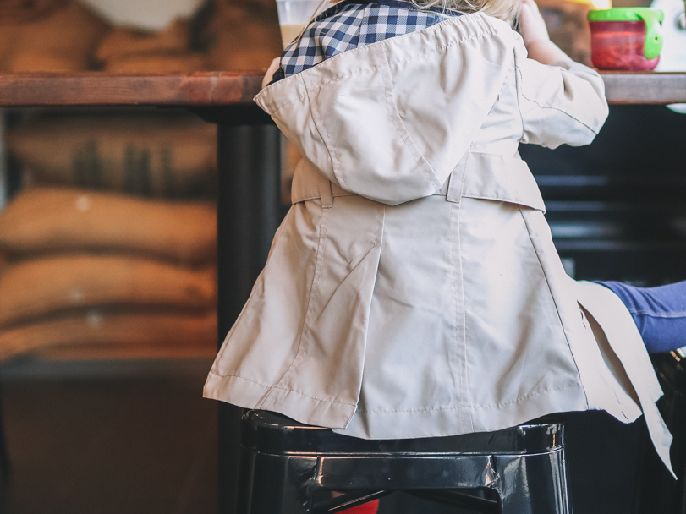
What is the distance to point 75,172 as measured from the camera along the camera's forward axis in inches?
164

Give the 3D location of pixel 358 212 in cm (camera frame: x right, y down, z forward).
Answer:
(2, -5, 127)

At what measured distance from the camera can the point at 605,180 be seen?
7.79 feet

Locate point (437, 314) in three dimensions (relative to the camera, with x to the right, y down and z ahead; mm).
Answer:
(96, 58, 1234)

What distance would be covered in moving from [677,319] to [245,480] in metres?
0.57

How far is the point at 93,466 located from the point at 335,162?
6.54 feet

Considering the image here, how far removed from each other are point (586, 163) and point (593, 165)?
1 cm

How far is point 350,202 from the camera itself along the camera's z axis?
1.28m

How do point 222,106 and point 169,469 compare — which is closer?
point 222,106

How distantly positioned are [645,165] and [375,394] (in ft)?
4.39

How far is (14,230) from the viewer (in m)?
4.07

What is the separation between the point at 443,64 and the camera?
1224 mm

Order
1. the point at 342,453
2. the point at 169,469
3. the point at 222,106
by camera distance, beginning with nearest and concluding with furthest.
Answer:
the point at 342,453, the point at 222,106, the point at 169,469

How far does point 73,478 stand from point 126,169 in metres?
1.48

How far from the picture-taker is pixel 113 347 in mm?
4089

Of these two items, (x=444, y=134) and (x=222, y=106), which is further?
(x=222, y=106)

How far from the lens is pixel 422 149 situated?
1.21 meters

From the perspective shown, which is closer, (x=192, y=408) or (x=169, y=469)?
(x=169, y=469)

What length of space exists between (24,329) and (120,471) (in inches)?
47.7

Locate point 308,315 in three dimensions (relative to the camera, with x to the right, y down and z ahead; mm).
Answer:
(-36, 61, 1278)

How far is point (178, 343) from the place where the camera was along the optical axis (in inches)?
162

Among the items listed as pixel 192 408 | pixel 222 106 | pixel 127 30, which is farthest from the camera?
pixel 127 30

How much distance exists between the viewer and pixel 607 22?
143 centimetres
